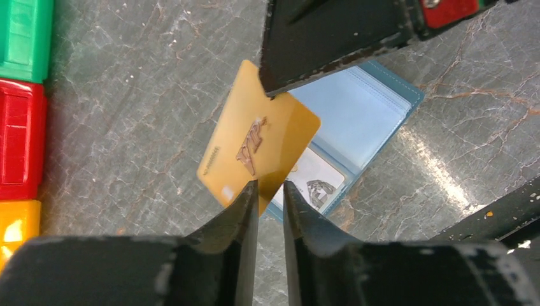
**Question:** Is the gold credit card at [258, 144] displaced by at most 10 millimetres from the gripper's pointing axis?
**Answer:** No

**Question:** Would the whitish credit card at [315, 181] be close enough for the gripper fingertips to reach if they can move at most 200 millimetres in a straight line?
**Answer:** Yes

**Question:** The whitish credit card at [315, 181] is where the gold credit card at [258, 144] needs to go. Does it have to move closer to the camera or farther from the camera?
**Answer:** Farther

